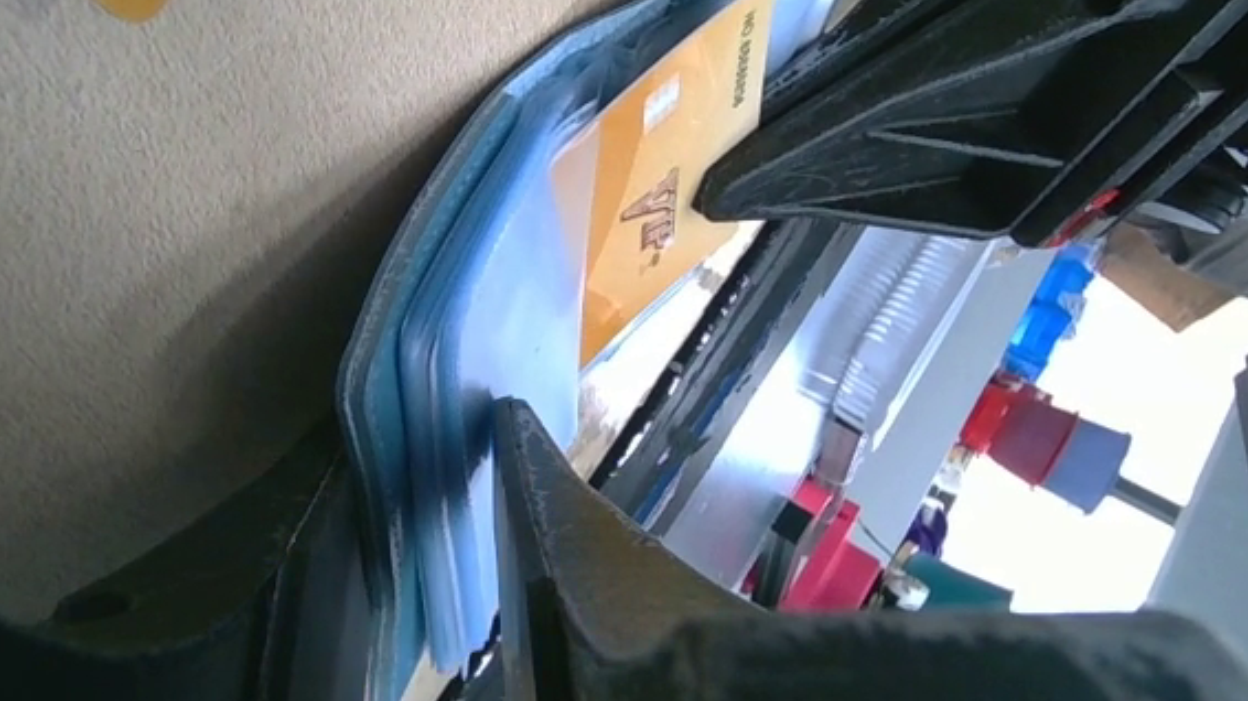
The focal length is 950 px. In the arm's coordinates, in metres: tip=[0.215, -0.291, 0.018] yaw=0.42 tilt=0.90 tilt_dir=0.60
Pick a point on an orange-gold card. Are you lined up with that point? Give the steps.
Orange-gold card: at (682, 113)
Going straight down, the gripper lands at: (381, 375)
Gap right in the picture ≈ 0.064 m
Gap up in the picture ≈ 0.024 m
Picture right, in the arm's axes = (cos(yaw), sin(yaw)) = (cos(0.42), sin(0.42)) = (0.913, 0.408)
Picture up, in the arm's axes = (-sin(yaw), cos(yaw)) = (-0.408, 0.913)
Move = gap right × picture right + gap up × picture up = 0.064 × (0.913, 0.408) + 0.024 × (-0.408, 0.913) = (0.049, 0.048) m
Target = tip + move = (0.215, -0.291) + (0.049, 0.048) = (0.264, -0.243) m
Length of the move = √(0.049² + 0.048²) = 0.069 m
Lined up (within 0.02 m)? 0.069 ≥ 0.02, so no
